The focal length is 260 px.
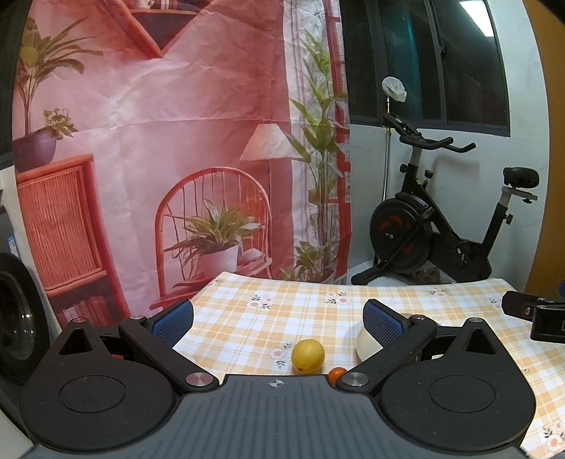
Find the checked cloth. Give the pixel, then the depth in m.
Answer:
[268, 317], 0.567 m

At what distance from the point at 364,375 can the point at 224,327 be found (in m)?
0.516

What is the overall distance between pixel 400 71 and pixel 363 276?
160.7 cm

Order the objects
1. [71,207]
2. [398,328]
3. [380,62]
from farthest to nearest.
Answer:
1. [380,62]
2. [71,207]
3. [398,328]

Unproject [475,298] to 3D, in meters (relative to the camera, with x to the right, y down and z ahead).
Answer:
(0.522, 0.156, 0.535)

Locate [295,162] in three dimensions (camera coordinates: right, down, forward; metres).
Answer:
(0.070, -0.279, 0.937)

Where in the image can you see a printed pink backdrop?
(159, 141)

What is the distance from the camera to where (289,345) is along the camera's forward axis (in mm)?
479

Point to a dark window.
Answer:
[423,59]

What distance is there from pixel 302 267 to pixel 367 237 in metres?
0.915

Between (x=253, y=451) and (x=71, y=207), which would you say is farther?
(x=71, y=207)

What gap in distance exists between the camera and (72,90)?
39.8 cm

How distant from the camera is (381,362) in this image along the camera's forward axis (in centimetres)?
6.7

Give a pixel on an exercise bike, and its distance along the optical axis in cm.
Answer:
[430, 226], 132.4 cm

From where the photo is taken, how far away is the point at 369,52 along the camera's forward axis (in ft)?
5.205

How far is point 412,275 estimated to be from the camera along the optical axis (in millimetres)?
1555

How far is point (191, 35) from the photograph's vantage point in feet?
1.810

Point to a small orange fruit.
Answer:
(336, 373)

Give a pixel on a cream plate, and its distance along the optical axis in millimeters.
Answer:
(365,347), 438 millimeters

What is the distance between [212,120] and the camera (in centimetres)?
67.8

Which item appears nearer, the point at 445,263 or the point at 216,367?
the point at 216,367

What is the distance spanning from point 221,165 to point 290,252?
454 millimetres

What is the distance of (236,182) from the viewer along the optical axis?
30.97 inches
